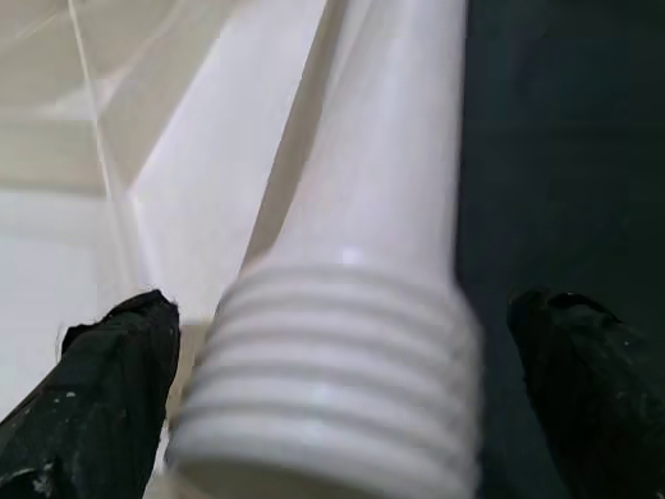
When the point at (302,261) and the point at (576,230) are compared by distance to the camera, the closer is the point at (302,261).
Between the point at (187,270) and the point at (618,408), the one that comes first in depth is the point at (618,408).
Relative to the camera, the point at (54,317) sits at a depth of 158 millimetres.
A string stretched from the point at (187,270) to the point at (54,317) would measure 44 millimetres.
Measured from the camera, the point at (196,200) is 184 millimetres away.
